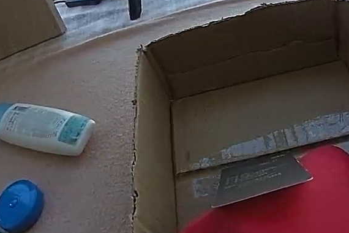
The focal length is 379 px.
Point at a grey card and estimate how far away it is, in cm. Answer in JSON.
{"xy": [263, 183], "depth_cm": 19.1}
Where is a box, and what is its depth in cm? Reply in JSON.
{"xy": [138, 160], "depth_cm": 22.4}
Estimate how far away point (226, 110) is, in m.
0.30
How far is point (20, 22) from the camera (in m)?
0.47
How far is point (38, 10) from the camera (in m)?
0.47
